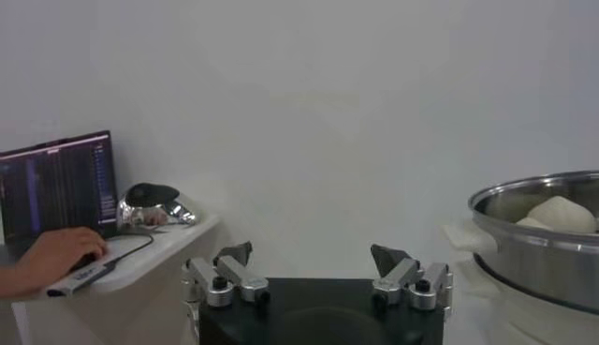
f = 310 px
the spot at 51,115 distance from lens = 31 inches
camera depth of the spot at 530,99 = 24 inches
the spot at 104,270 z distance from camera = 17 inches
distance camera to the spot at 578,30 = 22 inches
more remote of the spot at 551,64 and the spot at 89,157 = the spot at 89,157
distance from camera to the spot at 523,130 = 24 inches
